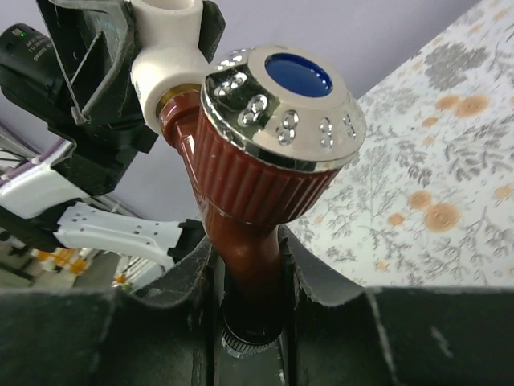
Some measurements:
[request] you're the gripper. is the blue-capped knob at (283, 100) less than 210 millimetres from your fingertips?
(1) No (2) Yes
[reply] (2)
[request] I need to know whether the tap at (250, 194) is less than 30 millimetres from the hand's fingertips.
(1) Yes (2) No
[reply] (2)
